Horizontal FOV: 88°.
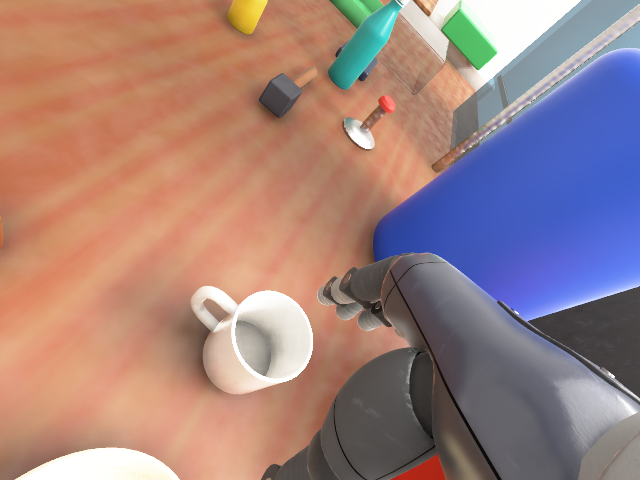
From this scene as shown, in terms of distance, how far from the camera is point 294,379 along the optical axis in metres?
0.370

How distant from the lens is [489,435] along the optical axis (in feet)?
0.217

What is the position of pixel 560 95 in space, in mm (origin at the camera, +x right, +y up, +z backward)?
(274, 164, -379)

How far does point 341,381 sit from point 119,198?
0.325 m

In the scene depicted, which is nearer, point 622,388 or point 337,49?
point 622,388

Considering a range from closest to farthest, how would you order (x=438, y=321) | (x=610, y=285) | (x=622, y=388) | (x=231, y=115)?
(x=622, y=388) < (x=438, y=321) < (x=610, y=285) < (x=231, y=115)

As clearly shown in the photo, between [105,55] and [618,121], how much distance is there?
587 millimetres

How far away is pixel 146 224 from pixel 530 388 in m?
0.371

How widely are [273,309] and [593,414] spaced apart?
0.962 feet

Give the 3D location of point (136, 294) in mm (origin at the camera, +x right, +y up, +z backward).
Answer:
(-175, -52, -317)

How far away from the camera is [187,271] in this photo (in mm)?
358

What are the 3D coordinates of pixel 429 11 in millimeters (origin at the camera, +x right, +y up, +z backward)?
(502, 1047, -1527)

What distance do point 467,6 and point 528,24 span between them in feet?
1.412

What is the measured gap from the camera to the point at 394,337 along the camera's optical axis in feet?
1.622

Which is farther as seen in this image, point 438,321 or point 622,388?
point 438,321

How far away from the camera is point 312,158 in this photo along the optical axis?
591 mm

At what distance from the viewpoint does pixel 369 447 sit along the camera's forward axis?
0.092 metres

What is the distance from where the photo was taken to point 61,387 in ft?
0.838

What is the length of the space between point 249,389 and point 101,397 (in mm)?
116

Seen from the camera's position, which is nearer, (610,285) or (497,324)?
(497,324)

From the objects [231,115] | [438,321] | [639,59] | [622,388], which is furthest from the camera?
[231,115]

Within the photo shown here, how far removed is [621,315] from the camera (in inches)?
35.22

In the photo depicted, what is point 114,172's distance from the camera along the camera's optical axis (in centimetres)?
36.3
